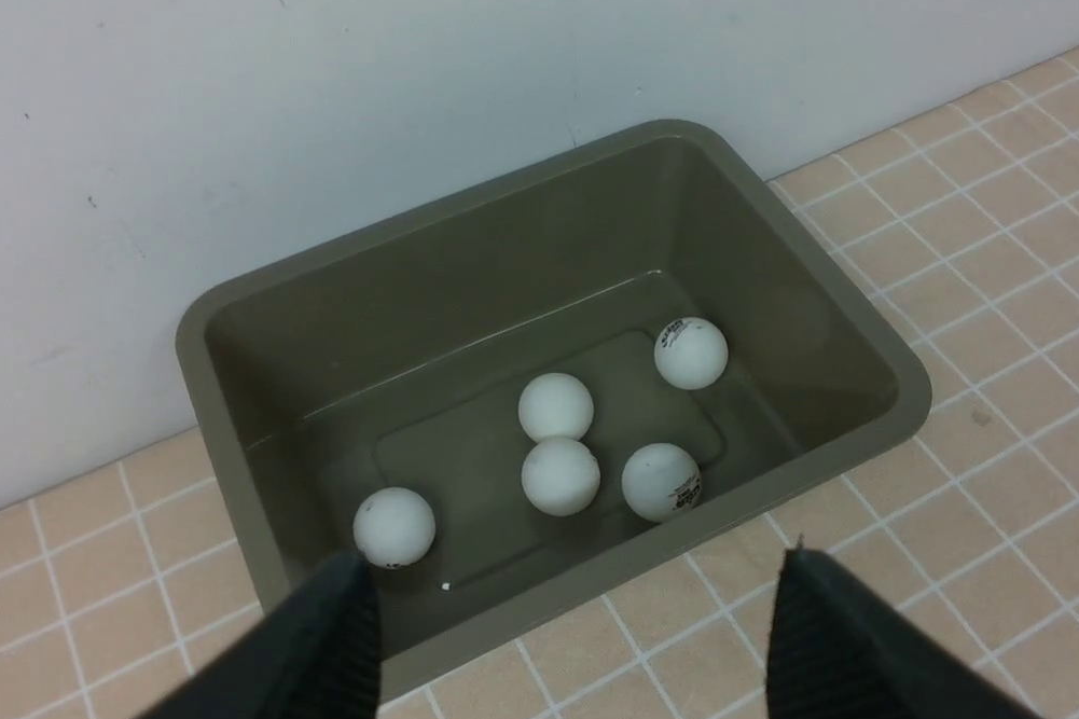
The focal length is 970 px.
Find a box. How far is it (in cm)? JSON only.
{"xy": [893, 408], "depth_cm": 43.8}
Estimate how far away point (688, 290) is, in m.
0.589
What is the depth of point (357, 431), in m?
0.541
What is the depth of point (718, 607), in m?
0.484
